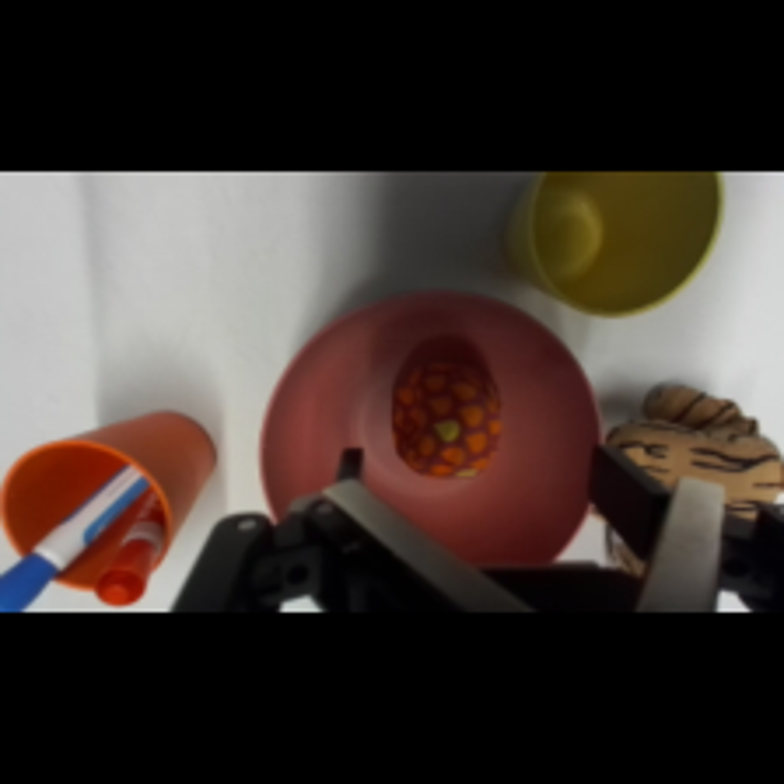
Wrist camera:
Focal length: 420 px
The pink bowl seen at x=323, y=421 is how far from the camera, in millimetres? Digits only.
252

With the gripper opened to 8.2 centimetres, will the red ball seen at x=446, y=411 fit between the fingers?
yes

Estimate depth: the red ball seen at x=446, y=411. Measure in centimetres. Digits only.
22.2

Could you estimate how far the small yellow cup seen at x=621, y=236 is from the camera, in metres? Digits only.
0.228

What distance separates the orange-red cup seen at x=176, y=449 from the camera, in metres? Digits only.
0.228

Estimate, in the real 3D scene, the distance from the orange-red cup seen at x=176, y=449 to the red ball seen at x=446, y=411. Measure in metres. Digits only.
0.146

